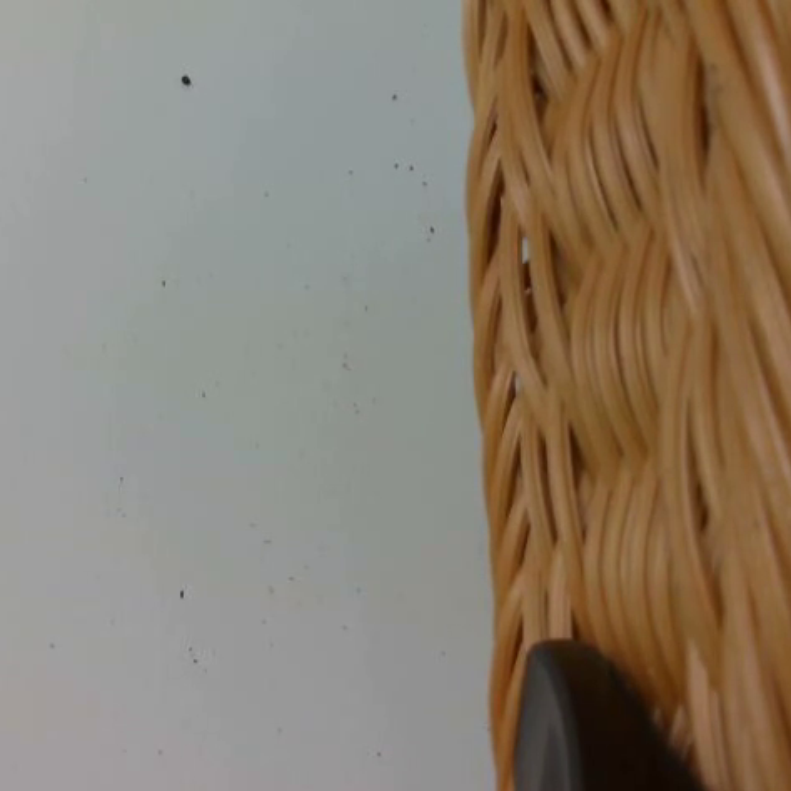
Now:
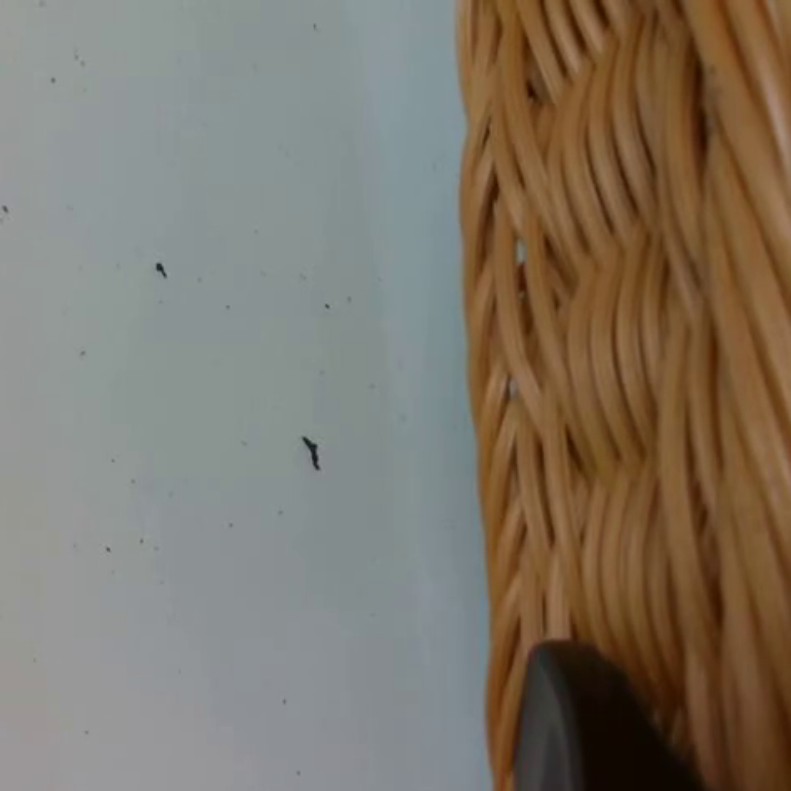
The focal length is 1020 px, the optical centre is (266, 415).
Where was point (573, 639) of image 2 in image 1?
on the gripper
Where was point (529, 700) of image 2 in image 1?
on the gripper
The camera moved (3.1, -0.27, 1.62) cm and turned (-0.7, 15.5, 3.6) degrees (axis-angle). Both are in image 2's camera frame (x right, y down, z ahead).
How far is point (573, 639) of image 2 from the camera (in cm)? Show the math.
In image 1: it moves with the camera, so can't triangulate
Estimated depth ≈ 12.2 cm
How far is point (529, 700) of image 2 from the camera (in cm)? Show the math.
In image 1: it moves with the camera, so can't triangulate
Estimated depth ≈ 11.3 cm
